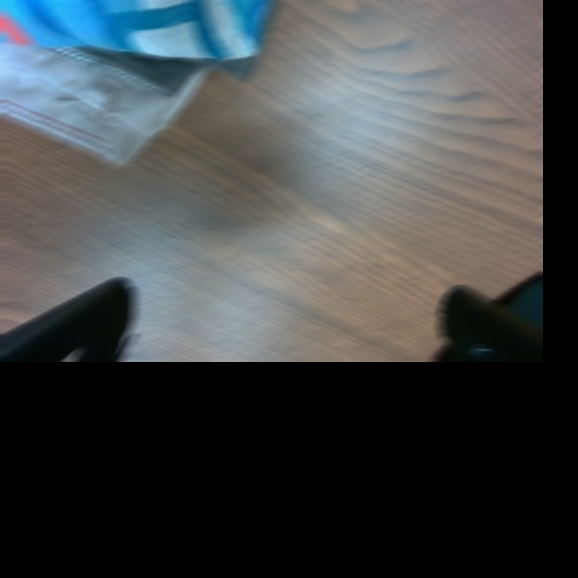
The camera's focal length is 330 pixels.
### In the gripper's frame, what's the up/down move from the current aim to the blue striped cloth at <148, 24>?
Up by 7.2 centimetres.

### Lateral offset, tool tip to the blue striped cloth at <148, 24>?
Left by 4.9 centimetres.

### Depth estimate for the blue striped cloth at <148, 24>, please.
11.3 centimetres.

